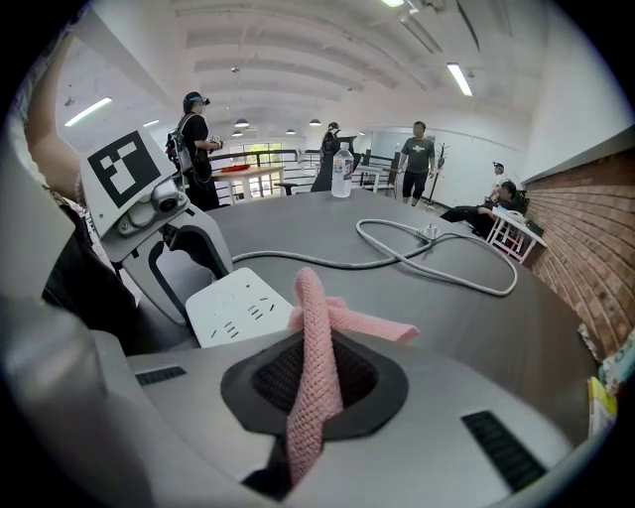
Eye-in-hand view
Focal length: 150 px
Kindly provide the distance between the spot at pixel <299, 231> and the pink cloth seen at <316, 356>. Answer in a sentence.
The 3D distance between the spot at pixel <299, 231> and the pink cloth seen at <316, 356> comes to 0.270 m.

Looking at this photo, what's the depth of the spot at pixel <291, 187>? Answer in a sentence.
The spot at pixel <291, 187> has a depth from the camera of 1.451 m.

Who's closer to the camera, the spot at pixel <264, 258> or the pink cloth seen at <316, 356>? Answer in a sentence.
Between the spot at pixel <264, 258> and the pink cloth seen at <316, 356>, the one more in the foreground is the pink cloth seen at <316, 356>.

